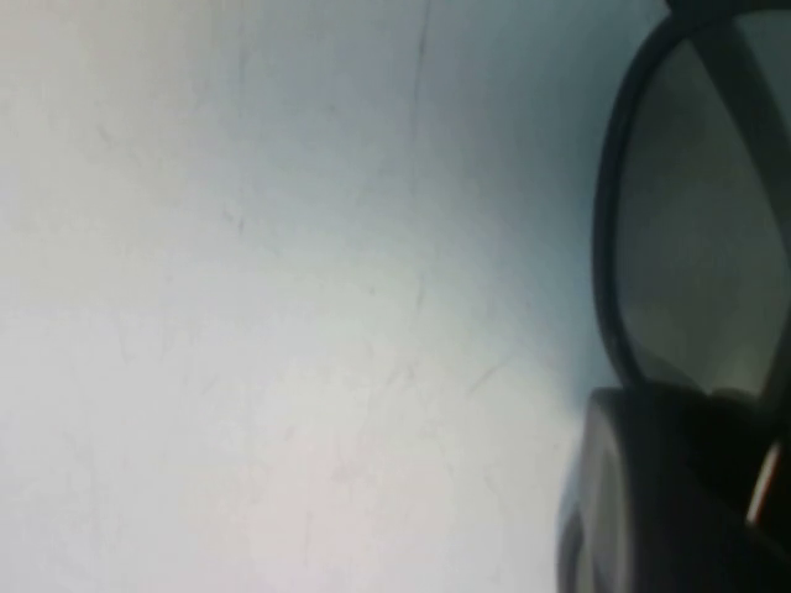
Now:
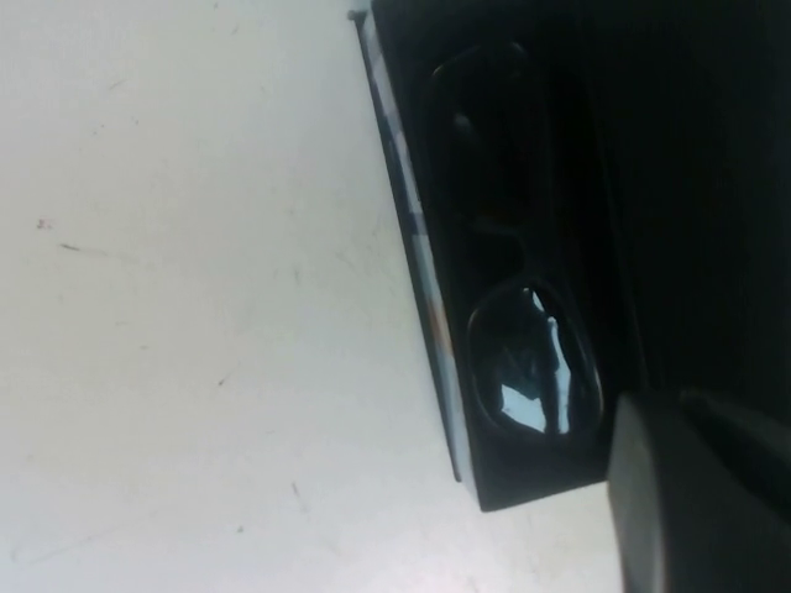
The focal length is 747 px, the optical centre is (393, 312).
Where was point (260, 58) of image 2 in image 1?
out of view
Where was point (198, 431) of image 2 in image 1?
out of view
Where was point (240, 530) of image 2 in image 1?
out of view
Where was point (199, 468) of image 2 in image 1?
out of view
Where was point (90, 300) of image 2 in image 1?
out of view
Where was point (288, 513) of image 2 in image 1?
out of view
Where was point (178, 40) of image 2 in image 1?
out of view
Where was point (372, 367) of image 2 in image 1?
out of view
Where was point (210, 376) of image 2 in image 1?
out of view
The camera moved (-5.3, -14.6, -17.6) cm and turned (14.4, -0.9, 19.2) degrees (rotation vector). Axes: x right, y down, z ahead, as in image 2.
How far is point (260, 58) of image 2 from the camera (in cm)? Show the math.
Same point in image 1: out of view, so can't triangulate
Estimated depth ~ 24.5 cm
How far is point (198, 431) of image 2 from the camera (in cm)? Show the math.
Same point in image 1: out of view, so can't triangulate
Estimated depth ~ 25.7 cm
